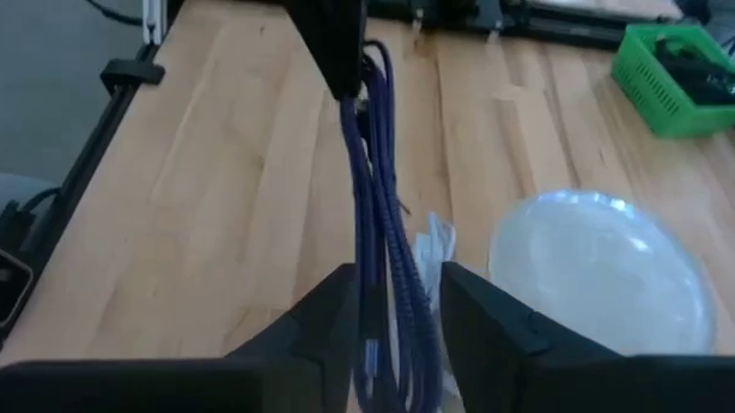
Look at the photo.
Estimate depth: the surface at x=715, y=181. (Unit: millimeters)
~445 millimeters
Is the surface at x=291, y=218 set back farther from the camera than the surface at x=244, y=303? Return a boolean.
true
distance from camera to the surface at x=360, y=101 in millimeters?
~177 millimeters
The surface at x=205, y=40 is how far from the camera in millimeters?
~469 millimeters
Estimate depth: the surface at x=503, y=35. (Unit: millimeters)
~549 millimeters
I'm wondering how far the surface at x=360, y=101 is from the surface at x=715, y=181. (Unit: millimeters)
~483 millimeters
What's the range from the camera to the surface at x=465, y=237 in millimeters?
~362 millimeters
